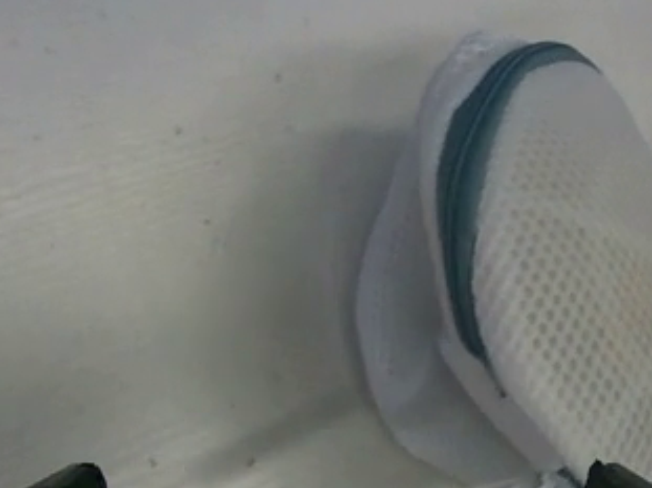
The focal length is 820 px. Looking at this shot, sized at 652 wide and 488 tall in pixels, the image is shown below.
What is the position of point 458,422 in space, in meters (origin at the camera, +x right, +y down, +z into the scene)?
(0.047, 0.064, 0.285)

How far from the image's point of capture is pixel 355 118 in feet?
1.02

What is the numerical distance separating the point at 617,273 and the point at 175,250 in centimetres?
13.6

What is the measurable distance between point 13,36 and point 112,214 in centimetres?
5.7

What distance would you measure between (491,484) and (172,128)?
177 millimetres

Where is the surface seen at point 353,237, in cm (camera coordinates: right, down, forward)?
(1.0, -0.2, 30.2)

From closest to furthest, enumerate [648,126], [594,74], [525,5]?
[594,74], [525,5], [648,126]

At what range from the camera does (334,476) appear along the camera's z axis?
0.923 feet

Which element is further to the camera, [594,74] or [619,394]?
[594,74]

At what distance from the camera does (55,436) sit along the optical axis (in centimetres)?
23.7

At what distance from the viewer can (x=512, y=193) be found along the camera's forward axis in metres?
0.21

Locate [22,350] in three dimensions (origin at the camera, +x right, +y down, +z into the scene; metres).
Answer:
(-0.086, 0.031, 0.237)

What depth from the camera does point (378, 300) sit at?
29.3cm

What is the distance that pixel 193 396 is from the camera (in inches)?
10.25

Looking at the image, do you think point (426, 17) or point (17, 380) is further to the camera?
point (426, 17)

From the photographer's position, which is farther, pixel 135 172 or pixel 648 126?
pixel 648 126

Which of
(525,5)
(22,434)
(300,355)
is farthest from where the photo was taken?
(525,5)

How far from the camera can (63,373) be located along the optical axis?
0.24 m

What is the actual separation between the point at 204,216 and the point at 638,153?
0.14 metres

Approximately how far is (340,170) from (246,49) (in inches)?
2.08

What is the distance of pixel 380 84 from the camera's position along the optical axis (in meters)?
0.32

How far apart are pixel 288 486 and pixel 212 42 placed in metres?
0.15

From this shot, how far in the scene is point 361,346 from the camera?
0.29m
